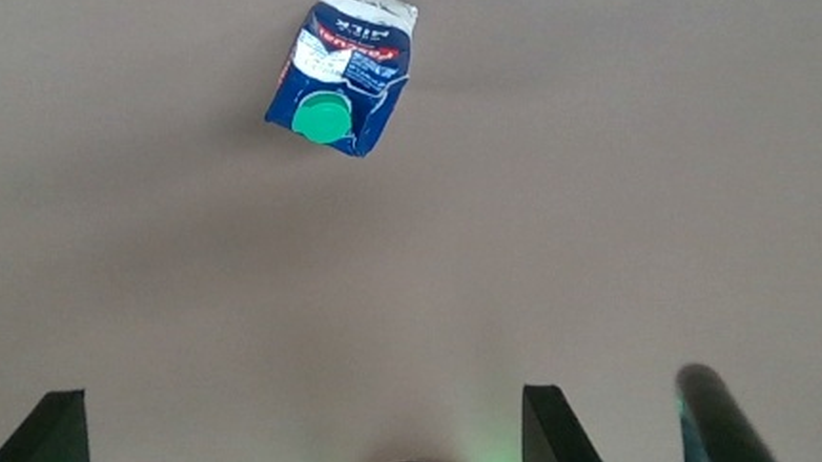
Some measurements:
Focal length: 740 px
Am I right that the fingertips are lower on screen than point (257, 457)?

No

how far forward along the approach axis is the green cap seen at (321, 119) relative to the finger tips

11.4 inches

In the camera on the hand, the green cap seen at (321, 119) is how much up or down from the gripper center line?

Up by 1.3 inches

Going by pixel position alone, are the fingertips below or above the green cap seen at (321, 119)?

Below

